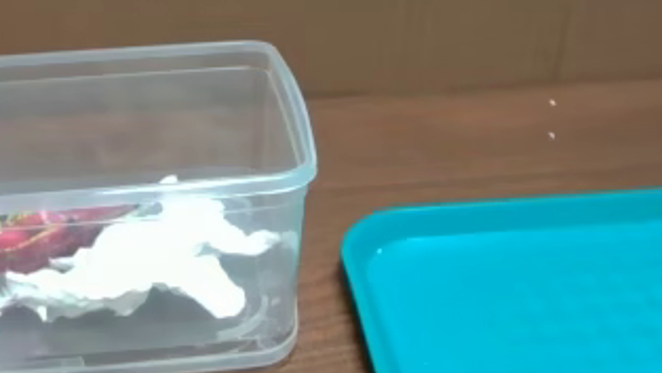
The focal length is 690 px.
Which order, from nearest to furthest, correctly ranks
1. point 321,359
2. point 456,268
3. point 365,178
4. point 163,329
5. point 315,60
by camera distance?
point 163,329
point 321,359
point 456,268
point 365,178
point 315,60

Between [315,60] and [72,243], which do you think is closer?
[72,243]

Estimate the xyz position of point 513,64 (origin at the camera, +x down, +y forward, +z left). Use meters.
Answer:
(-0.112, 0.657, -0.165)

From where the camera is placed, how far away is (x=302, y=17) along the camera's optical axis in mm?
598

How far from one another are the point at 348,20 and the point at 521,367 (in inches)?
14.24

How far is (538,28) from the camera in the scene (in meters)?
0.645

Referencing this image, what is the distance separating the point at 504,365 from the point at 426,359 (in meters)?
0.036

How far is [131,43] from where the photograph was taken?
580 millimetres

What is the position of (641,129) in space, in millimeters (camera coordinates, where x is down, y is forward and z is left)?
(-45, 582, -246)

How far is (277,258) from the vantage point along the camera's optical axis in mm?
311

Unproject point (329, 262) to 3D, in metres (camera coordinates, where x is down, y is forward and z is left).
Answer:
(0.045, 0.412, 0.002)

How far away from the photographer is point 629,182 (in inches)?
19.89

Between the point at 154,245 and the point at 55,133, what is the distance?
0.626ft

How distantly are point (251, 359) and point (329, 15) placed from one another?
36.1 cm

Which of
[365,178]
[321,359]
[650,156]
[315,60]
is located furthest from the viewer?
[315,60]

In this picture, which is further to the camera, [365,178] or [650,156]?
[650,156]

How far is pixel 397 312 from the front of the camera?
369mm

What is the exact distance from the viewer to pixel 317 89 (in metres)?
0.634

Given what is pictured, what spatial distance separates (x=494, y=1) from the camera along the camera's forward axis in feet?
2.045

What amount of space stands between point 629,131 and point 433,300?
0.288 meters

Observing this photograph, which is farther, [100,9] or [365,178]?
[100,9]

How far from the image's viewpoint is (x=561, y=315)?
375 mm

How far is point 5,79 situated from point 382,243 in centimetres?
25.8
